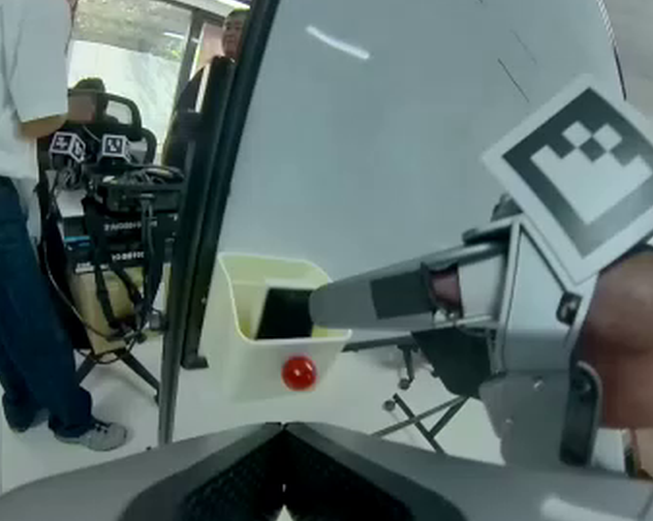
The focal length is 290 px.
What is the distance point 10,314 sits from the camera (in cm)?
44.3

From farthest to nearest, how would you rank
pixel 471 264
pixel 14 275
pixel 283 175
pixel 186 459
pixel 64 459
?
pixel 64 459, pixel 14 275, pixel 283 175, pixel 471 264, pixel 186 459

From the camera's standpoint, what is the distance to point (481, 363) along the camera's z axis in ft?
0.441

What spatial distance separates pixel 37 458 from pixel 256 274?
1163mm

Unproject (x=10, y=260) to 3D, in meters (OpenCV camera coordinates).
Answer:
(-0.685, -0.006, 0.417)

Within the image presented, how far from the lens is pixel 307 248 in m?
0.345

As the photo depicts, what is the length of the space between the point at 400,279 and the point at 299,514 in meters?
0.106

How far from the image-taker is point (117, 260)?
26.50 inches

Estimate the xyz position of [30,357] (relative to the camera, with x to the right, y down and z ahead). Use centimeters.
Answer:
(-76.2, 25.8, 50.2)

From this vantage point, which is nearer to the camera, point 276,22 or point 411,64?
point 276,22

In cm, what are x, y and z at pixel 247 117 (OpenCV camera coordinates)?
(-6.4, -12.3, 22.9)

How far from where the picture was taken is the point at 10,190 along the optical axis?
1.290 feet

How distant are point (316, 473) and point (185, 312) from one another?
0.225 meters

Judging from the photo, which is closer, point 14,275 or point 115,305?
point 14,275

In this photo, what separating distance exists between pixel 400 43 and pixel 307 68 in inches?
4.61

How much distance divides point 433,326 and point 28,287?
31.93 inches

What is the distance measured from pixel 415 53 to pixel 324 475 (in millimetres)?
378

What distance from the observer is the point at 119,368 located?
102.2cm

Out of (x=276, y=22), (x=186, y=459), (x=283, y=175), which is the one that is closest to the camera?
(x=186, y=459)

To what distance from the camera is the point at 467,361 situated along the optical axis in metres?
0.137

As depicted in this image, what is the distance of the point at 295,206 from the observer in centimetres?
30.6

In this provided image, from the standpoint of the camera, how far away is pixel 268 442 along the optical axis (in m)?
0.086

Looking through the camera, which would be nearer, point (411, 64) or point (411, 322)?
point (411, 322)
